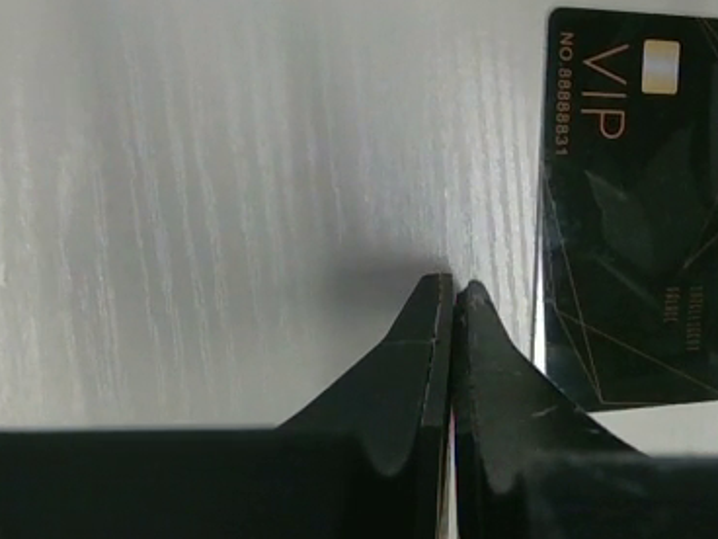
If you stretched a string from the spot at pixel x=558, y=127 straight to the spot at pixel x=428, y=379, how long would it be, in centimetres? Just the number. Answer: 7
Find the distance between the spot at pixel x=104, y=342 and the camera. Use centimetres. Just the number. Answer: 14
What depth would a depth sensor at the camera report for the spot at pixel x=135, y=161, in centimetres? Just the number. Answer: 14
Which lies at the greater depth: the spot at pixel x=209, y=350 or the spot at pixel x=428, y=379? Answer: spot at pixel x=209, y=350
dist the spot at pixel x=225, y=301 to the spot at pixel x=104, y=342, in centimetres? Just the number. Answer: 2
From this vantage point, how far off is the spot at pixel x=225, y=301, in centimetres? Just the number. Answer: 14
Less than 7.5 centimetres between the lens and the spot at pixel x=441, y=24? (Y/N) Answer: N
